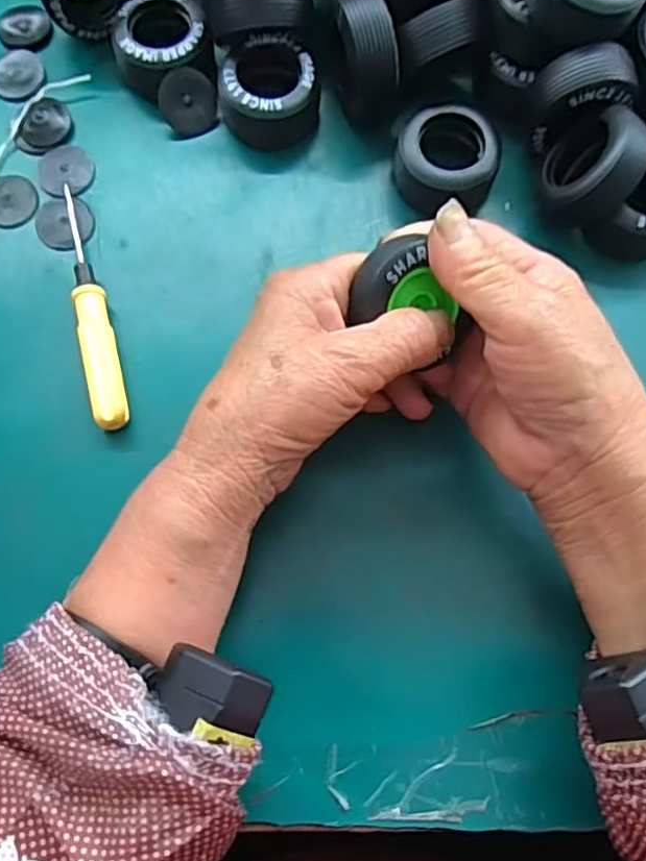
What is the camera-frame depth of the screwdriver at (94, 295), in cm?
29.6
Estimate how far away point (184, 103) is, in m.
0.313
